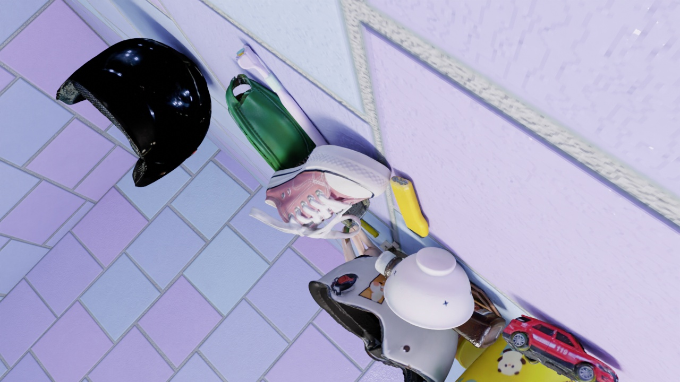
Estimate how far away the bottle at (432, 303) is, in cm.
68.9
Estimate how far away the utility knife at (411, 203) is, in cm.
54.2
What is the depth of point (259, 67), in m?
0.56
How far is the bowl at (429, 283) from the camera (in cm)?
62.4
